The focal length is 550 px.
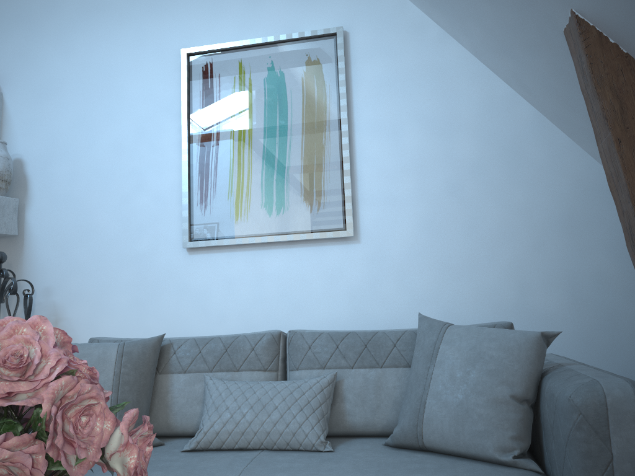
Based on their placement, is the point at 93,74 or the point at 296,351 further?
the point at 93,74

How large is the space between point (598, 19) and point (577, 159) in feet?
3.25

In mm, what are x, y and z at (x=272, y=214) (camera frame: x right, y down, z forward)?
(-246, -131, 3008)

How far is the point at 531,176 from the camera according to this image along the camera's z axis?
2800mm

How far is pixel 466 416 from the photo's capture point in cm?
177

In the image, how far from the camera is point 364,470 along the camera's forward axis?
171 cm

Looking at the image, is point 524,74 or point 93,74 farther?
point 93,74

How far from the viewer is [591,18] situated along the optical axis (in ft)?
6.33

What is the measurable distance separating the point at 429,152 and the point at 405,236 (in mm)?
464

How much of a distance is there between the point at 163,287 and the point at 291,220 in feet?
2.74

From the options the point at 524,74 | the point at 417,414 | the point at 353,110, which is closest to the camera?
the point at 417,414

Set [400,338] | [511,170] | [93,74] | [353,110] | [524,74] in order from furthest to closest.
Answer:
[93,74] > [353,110] > [511,170] > [524,74] > [400,338]

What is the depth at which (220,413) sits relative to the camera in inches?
80.5

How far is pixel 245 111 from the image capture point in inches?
123

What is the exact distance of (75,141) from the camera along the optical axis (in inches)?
132

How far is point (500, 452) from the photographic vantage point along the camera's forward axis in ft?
5.57

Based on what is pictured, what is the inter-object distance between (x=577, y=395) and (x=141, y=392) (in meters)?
1.58

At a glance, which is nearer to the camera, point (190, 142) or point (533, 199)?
point (533, 199)

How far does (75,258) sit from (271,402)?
1.81m

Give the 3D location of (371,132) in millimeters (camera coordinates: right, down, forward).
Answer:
(295, -572, 2994)

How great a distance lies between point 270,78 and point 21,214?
1.74 m

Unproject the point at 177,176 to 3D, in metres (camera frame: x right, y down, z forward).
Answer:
(-0.81, -0.36, 3.19)

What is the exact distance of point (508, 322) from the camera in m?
2.18
